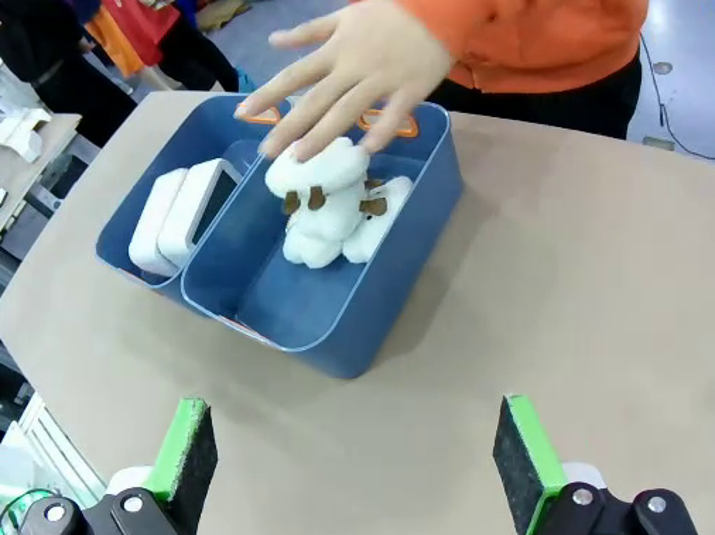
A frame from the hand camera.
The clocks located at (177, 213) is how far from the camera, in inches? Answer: It's 22.8 in away.
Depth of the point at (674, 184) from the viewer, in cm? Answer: Roughly 43.9 cm.
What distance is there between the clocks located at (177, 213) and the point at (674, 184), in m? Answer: approx 0.548 m
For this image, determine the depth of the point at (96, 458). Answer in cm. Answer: Estimated at 55.0 cm.
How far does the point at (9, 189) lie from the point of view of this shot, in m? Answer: Close to 1.582 m.
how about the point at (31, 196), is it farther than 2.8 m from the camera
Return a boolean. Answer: false
